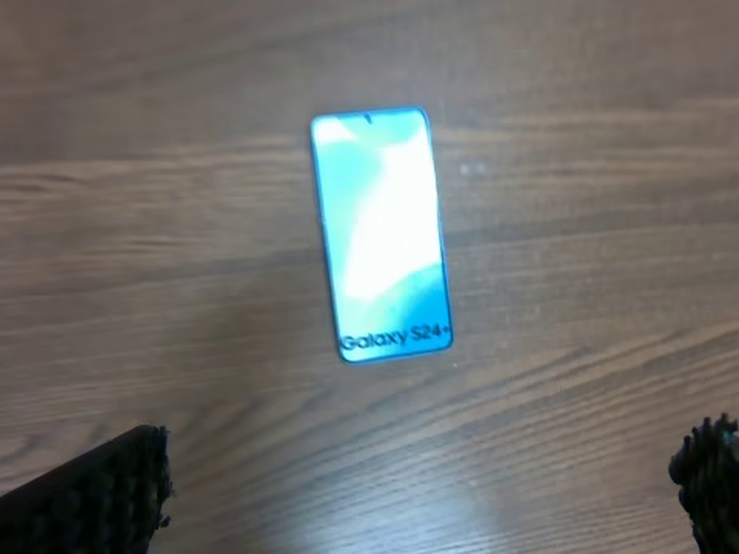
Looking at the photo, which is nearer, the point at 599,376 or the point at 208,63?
the point at 208,63

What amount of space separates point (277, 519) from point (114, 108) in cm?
27.8

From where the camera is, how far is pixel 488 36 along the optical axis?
329mm

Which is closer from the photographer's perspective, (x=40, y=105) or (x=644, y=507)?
(x=40, y=105)

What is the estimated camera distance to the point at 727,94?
0.340 meters

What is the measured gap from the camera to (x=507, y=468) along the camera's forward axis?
338 mm

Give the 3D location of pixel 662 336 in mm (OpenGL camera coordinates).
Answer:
(211, -43, -343)

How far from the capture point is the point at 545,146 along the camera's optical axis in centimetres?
33.3

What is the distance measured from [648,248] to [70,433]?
15.77 inches

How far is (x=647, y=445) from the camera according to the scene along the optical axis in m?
0.345

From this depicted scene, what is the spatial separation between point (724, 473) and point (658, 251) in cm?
30.3

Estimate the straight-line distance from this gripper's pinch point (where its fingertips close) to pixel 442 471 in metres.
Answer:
0.263

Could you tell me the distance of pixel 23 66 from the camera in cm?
31.3

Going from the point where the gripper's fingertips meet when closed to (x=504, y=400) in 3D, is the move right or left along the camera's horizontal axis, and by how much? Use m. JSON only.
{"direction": "right", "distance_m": 0.086}

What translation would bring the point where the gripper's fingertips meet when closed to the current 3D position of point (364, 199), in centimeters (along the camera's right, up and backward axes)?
(-1.0, 8.4, -22.7)

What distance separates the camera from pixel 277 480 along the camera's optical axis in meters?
0.329

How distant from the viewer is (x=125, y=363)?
322 millimetres

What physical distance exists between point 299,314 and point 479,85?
0.633ft

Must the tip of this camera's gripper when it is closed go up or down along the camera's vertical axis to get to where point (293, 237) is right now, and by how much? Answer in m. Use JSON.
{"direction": "up", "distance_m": 0.059}

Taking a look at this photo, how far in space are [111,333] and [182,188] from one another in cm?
9.9

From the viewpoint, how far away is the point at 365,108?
325mm

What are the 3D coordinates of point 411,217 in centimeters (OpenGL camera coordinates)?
(2.8, 3.8, -32.4)

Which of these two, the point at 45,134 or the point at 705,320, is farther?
the point at 705,320

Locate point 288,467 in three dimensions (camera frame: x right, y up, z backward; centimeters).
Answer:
(-5.2, -12.3, -32.9)

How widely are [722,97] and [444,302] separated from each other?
25.4 centimetres
